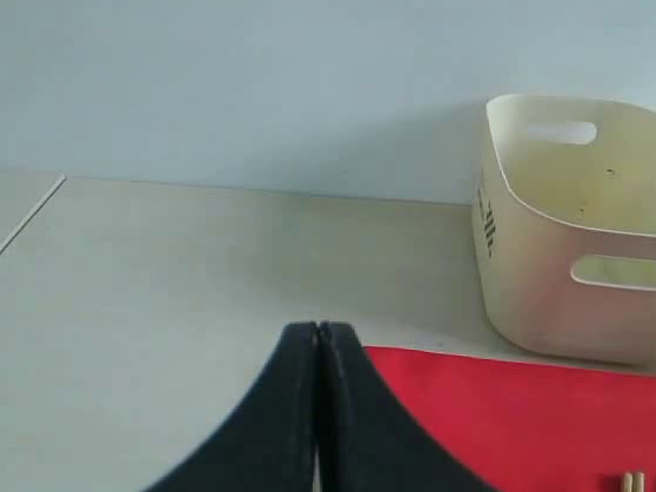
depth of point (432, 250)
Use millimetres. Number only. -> 619
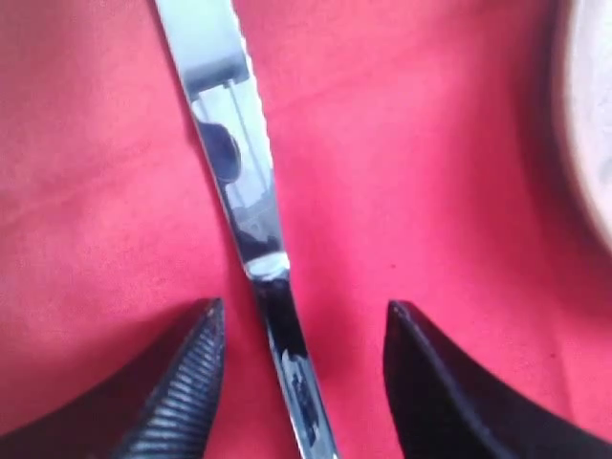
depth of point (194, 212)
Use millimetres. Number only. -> 118
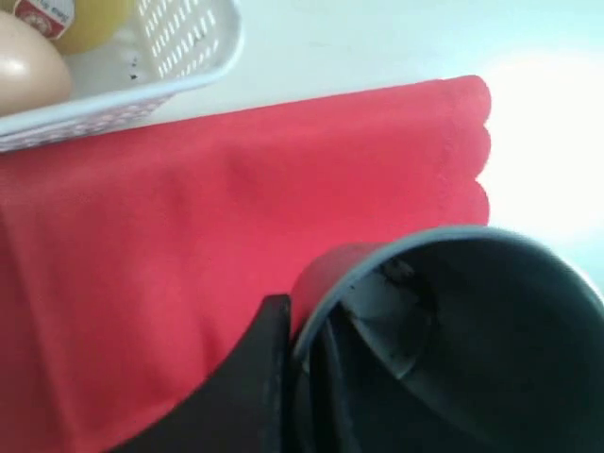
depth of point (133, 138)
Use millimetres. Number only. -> 207
